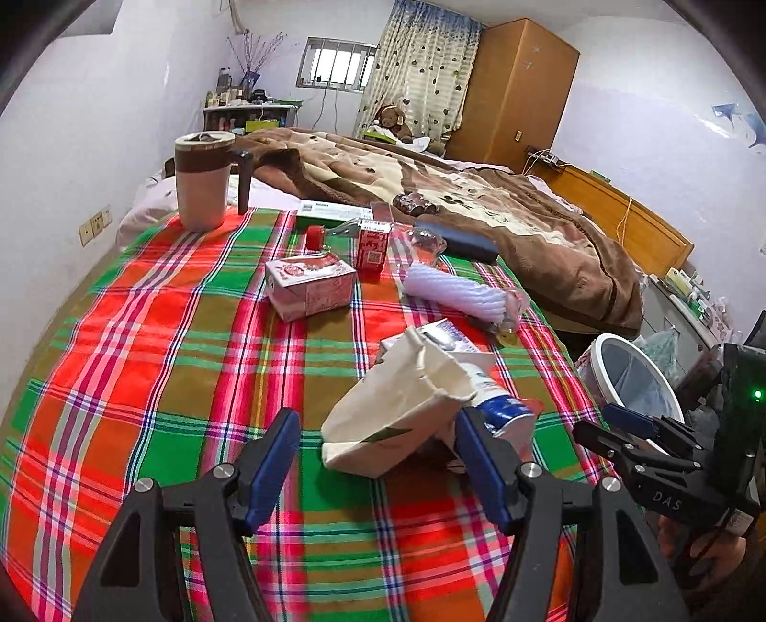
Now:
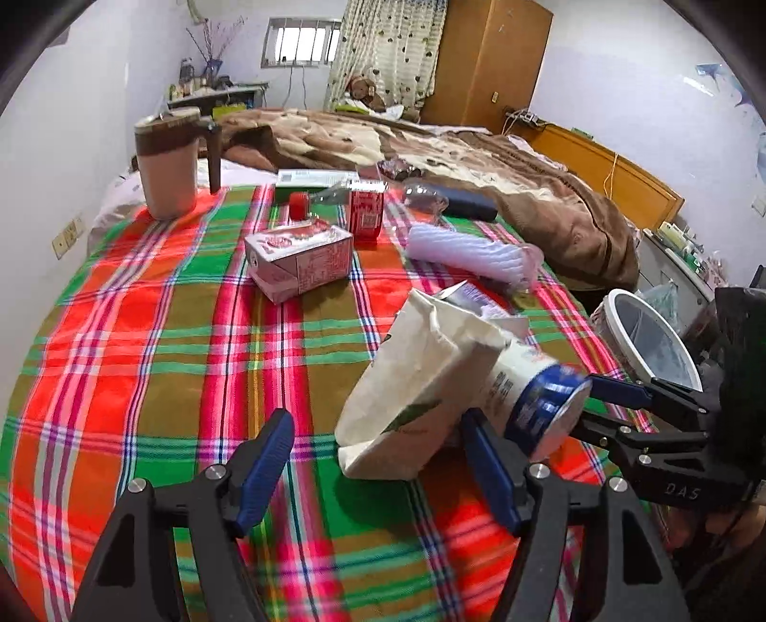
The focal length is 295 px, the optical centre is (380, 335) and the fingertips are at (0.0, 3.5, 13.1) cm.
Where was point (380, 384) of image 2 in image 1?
[364, 399]
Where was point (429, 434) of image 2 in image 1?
[400, 449]
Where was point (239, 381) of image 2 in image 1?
[248, 380]
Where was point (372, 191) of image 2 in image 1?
[379, 231]
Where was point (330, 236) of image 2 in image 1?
[336, 269]
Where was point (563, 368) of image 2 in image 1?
[511, 398]
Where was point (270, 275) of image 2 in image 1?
[283, 297]
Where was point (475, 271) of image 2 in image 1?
[462, 310]
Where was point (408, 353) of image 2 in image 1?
[394, 379]
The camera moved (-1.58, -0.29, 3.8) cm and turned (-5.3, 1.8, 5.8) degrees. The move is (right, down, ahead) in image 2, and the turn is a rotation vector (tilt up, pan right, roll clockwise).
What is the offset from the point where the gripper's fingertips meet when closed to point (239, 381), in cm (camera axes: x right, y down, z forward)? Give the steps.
Match in image 1: (248, 380)
Lens distortion: too large to triangulate
Depth: about 15.8 cm
Right of the camera: about -8.3 cm
Down from the camera: about 2.7 cm
Offset = (right, down, depth) - fingertips = (-8.3, 2.7, 15.8) - (0.0, 3.5, 13.1) = (-8.3, -0.8, 2.7) cm
Is that point where the fingertips would close? no
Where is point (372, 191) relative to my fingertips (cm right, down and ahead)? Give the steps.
Match in image 1: (379, 231)
Lens distortion: small
Corrected for the turn = (379, 231) rotated by (5.3, -1.8, -5.8) degrees = (357, 200)
Disparity in x = 357 - 372 = -15 px
Pixels from centre = 357 - 380 = -23 px
Depth = (focal length * move right - pixels from centre * move ahead) / disparity = (295 * (-1.58) - (-23) * 3.8) / (-15) = (-466.1 - (-87.4)) / (-15) = -378.7 / (-15) = 25.2 cm
Right of the camera: about -0.7 cm
Down from the camera: about -13.5 cm
Offset = (right, down, depth) - fingertips = (-0.7, -13.5, 25.2) - (0.0, 3.5, 13.1) = (-0.7, -17.0, 12.1) cm
Is that point where the fingertips would close? no
